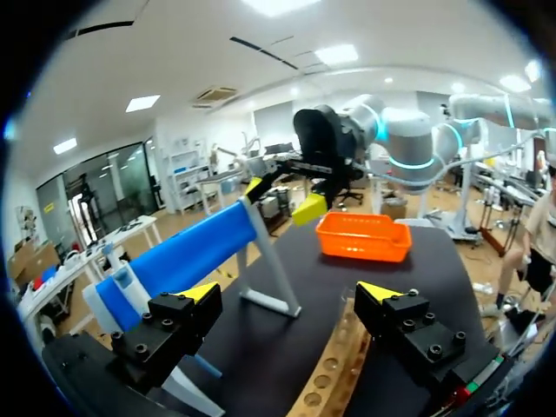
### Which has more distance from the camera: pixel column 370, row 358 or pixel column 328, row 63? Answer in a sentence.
Of the pair pixel column 328, row 63 and pixel column 370, row 358, the one farther out is pixel column 328, row 63.

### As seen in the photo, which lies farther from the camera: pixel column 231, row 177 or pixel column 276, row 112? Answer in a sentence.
Of pixel column 231, row 177 and pixel column 276, row 112, the one sitting further away is pixel column 276, row 112.

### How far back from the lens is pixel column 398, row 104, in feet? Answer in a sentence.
Measured from the camera, pixel column 398, row 104 is 11.8 ft away.

